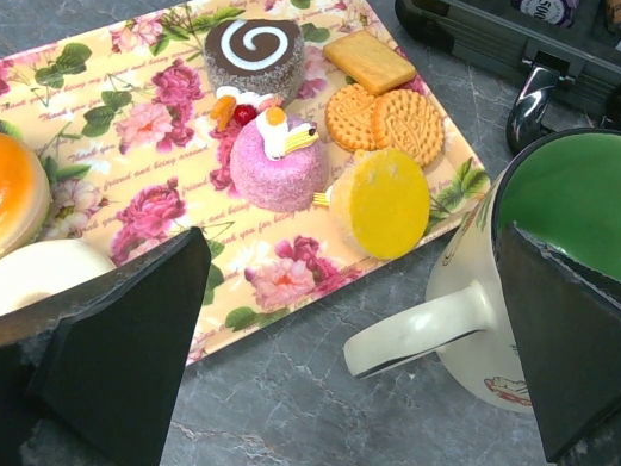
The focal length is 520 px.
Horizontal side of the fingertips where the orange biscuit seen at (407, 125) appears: right
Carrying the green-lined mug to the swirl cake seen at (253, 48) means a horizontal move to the left in the frame.
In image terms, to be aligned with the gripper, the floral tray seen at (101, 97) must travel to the right.
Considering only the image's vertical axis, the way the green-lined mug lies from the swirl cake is down.
